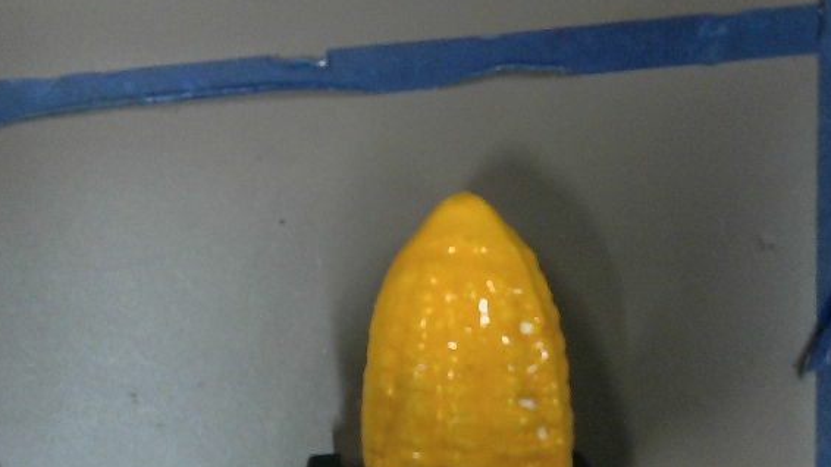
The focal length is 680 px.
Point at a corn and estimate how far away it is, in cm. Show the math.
Location: (466, 385)
Edge pixels: (363, 396), (568, 396)
Size in the image = 568 − 363 = 205 px
Physical size ≈ 3.6 cm
Depth = focal length × physical size ÷ size in the image = 680 × 3.6 ÷ 205 = 11.9 cm
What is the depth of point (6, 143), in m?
0.145
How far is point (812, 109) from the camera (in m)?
0.140
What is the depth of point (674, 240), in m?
0.145
